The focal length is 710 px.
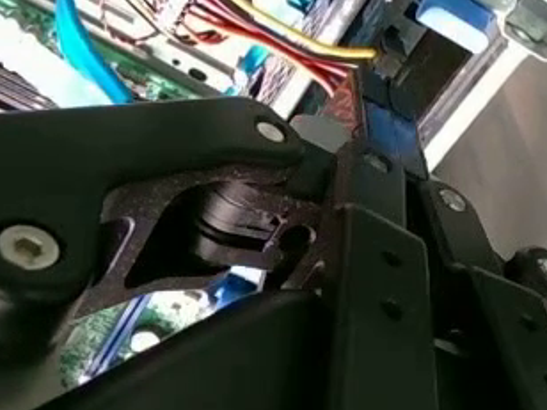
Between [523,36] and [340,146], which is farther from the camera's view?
[523,36]

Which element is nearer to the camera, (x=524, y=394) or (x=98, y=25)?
(x=524, y=394)

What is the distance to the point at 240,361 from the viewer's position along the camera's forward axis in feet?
0.255

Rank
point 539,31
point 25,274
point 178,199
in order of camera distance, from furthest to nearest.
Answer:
point 539,31
point 178,199
point 25,274

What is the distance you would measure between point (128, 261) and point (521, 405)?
55 millimetres

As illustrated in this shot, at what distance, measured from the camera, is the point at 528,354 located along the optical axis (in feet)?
0.286

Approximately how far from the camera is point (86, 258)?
0.246ft

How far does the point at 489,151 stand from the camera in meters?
0.288

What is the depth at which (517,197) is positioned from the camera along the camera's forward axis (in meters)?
0.249

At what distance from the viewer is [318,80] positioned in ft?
0.545

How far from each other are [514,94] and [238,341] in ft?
0.793

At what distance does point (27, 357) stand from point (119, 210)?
0.080 ft

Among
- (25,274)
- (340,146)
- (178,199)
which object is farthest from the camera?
(340,146)

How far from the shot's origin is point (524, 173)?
0.827 ft

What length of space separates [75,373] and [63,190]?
15.55 inches

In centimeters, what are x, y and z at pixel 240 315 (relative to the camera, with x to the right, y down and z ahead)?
(-0.4, 1.3, 8.4)

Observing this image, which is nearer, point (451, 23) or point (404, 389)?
point (404, 389)

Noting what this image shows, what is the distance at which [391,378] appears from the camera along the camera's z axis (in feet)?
0.243

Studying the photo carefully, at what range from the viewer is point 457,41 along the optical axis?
0.155 m

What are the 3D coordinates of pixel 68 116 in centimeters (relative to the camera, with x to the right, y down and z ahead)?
(-2.6, -1.2, 9.3)

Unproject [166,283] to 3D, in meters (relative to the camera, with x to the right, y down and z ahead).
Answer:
(-0.016, 0.012, 0.109)

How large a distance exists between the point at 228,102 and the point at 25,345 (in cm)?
5.5
